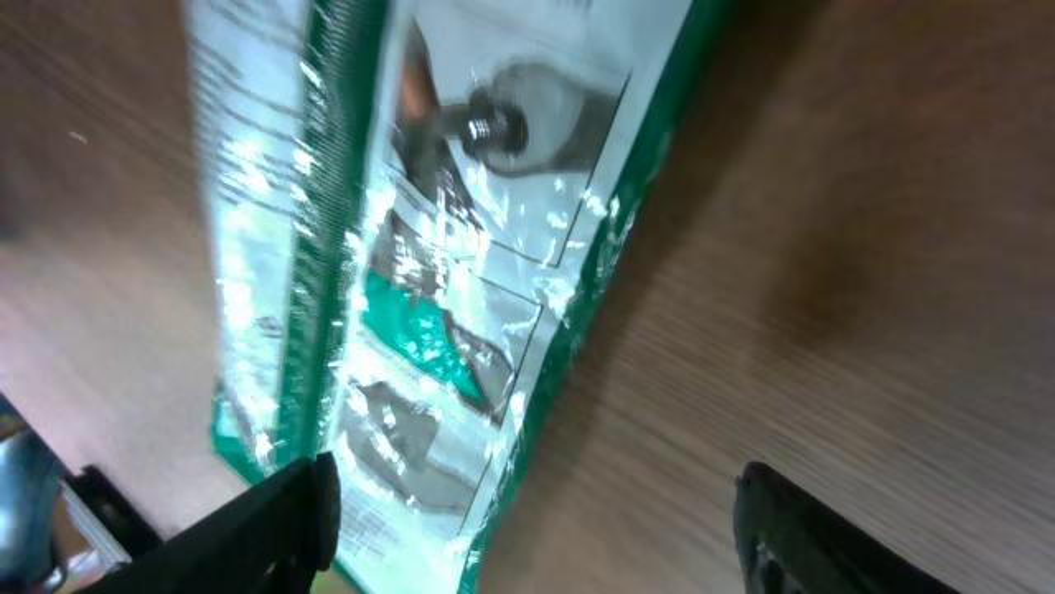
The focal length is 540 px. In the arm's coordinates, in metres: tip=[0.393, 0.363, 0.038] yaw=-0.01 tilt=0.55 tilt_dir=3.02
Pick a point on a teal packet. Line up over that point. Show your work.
Teal packet: at (437, 132)
Spot straight below the gripper: (613, 388)
Error right in the picture ≈ -0.038 m
Error up in the picture ≈ 0.059 m
Picture right, in the arm's axes = (cos(yaw), sin(yaw)) = (cos(-0.01), sin(-0.01)) = (1.000, -0.010)
Picture up, in the arm's axes = (-sin(yaw), cos(yaw)) = (0.010, 1.000)
Move = error right * picture right + error up * picture up = -0.038 * (1.000, -0.010) + 0.059 * (0.010, 1.000) = (-0.037, 0.059) m
Target = tip + move = (0.393, 0.363) + (-0.037, 0.059) = (0.356, 0.422) m
Distance to move = sqrt((-0.037)^2 + 0.059^2) = 0.070 m
Lined up before the move (within 0.02 m)? 0.070 >= 0.02, so no
